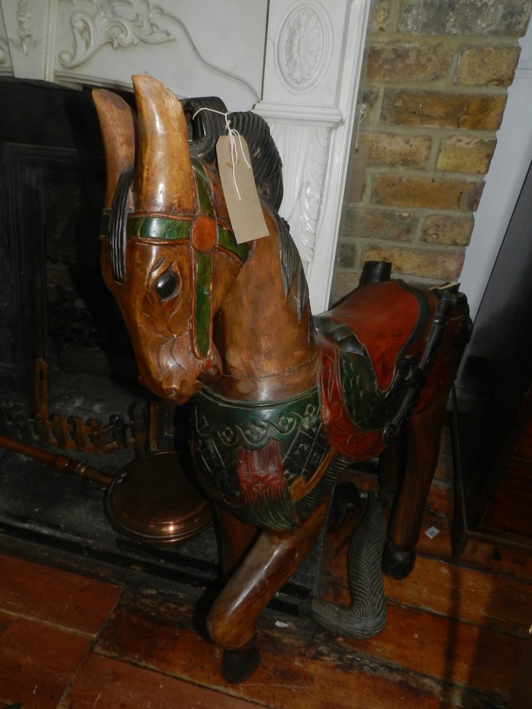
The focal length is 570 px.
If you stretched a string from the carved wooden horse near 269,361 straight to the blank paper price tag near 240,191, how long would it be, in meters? 0.211m
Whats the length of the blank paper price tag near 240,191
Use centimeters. 12.2cm
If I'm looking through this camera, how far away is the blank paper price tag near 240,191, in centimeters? 63.7cm
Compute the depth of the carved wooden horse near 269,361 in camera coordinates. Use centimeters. 71.7cm
